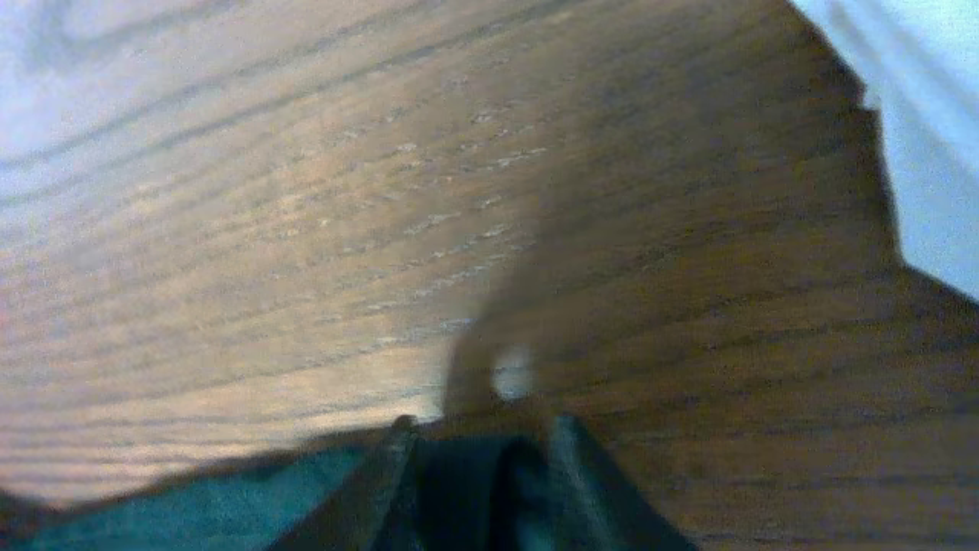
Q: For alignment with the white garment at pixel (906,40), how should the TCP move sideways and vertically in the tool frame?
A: 5.1cm to the right and 7.2cm up
